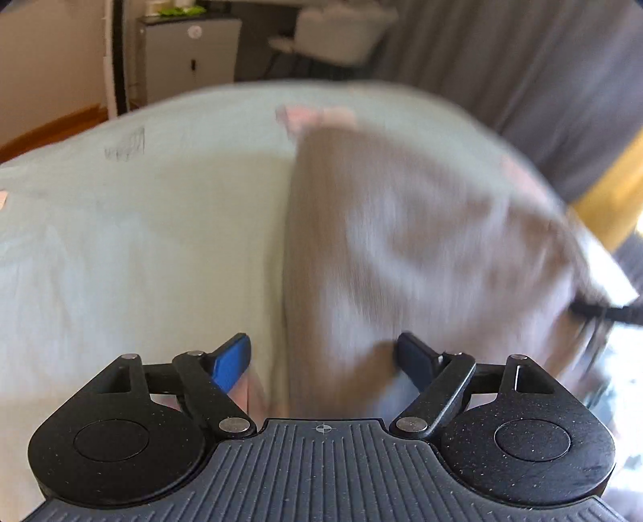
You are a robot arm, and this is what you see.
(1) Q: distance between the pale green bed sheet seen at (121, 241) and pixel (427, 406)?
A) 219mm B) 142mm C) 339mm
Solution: A
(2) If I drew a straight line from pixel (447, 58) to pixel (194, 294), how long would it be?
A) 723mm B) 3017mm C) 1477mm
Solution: C
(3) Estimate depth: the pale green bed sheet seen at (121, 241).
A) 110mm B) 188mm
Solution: B
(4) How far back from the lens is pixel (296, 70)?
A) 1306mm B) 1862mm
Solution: A
